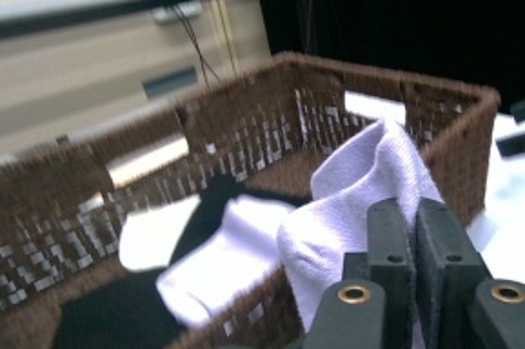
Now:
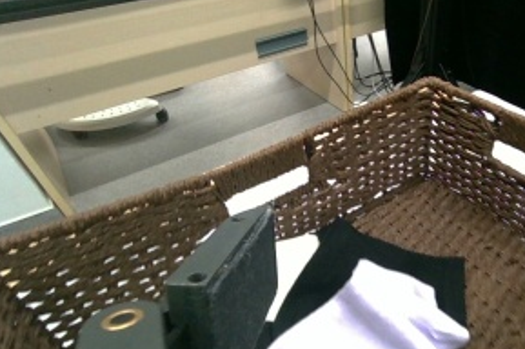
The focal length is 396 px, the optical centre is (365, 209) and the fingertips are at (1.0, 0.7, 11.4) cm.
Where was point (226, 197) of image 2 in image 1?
[105, 161]
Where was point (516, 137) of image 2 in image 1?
[357, 82]
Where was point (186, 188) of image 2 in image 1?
[63, 153]
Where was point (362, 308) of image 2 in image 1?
[244, 230]
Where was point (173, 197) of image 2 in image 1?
[51, 162]
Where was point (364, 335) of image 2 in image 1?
[248, 252]
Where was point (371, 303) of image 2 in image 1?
[250, 225]
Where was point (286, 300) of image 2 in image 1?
[177, 245]
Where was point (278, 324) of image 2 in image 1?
[171, 262]
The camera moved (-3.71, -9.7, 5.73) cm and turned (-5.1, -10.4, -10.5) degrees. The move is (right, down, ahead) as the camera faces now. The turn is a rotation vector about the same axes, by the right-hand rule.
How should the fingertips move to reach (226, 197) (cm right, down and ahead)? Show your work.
Same point in image 1: (105, 161)
Lens distortion: small
Corrected for the turn = (105, 161) rotated by (5.1, 10.4, 10.5) degrees = (209, 94)
Shift in y = 94 - 197 = -103 px
Pixels from centre = 94 - 209 = -115 px
Depth = (focal length * move down - pixels from centre * move ahead) / shift = (396 * (-9.7) - (-115) * 5.73) / (-103) = (-3841.2 - (-658.95)) / (-103) = -3182.25 / (-103) = 30.9 cm
Right of the camera = (x - centre x) * depth / focal length = (226 - 365) * 30.9 / 396 = -10.8 cm
Down from the camera = (y - centre y) * depth / focal length = (197 - 209) * 30.9 / 396 = -0.9 cm
From the fingertips = (right, down, depth) - fingertips = (-10.8, -0.9, 30.9) - (1.0, 0.7, 11.4) = (-11.8, -1.6, 19.5) cm
If I closed now, would that point be between the fingertips? no
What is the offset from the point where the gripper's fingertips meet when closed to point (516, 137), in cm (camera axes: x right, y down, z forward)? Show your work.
Same point in image 1: (357, 82)
Lens distortion: small
Corrected for the turn = (357, 82) rotated by (5.1, 10.4, 10.5) degrees = (458, 47)
Shift in y = 47 - 137 = -90 px
Pixels from centre = 47 - 209 = -162 px
Depth = (focal length * move down - pixels from centre * move ahead) / shift = (396 * (-9.7) - (-162) * 5.73) / (-90) = (-3841.2 - (-928.26)) / (-90) = -2912.94 / (-90) = 32.4 cm
Right of the camera = (x - centre x) * depth / focal length = (516 - 365) * 32.4 / 396 = 12.4 cm
Down from the camera = (y - centre y) * depth / focal length = (137 - 209) * 32.4 / 396 = -5.9 cm
From the fingertips = (right, down, depth) - fingertips = (12.4, -5.9, 32.4) - (1.0, 0.7, 11.4) = (11.4, -6.6, 21.0) cm
If I closed now, would that point be between the fingertips? no
